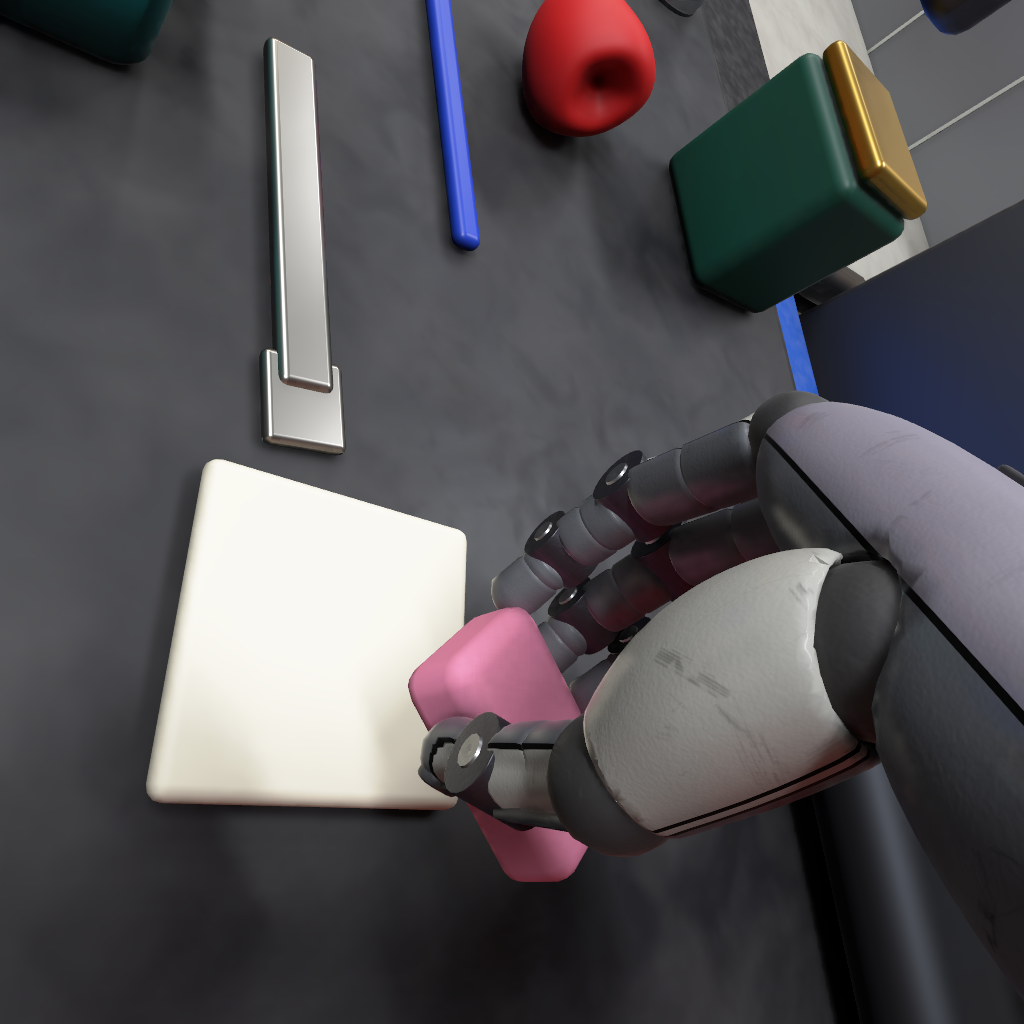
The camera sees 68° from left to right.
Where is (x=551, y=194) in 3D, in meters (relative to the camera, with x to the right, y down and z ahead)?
(0.018, -0.145, 0.349)

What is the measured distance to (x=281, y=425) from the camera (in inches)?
8.53

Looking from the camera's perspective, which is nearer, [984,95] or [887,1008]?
[887,1008]

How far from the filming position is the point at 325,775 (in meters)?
0.192

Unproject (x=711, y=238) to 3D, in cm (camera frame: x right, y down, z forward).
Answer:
(10.5, -14.3, 40.0)

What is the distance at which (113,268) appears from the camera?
7.99 inches

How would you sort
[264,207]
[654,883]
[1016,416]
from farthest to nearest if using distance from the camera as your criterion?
[1016,416]
[654,883]
[264,207]

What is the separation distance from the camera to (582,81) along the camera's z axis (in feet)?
1.094

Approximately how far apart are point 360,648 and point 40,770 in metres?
0.077

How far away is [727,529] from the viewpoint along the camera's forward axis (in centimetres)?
14.1

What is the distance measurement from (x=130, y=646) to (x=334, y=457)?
0.261 ft

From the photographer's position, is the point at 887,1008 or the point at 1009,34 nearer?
the point at 887,1008

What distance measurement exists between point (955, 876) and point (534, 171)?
340 mm

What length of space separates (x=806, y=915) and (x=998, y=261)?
2.422m

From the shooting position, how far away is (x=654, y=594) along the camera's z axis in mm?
157

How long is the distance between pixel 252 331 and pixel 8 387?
0.067 metres

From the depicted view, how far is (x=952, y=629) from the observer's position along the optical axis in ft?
0.216

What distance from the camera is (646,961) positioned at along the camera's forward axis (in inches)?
9.98

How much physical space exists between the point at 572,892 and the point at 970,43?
5.733 m

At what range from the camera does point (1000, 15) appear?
433.9cm

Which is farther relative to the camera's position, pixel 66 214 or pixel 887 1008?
pixel 887 1008

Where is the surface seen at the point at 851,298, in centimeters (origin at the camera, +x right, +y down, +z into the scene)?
(111.3, -70.0, 250.1)

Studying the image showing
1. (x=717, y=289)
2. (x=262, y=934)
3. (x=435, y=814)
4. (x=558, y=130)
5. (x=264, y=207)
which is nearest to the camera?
(x=262, y=934)
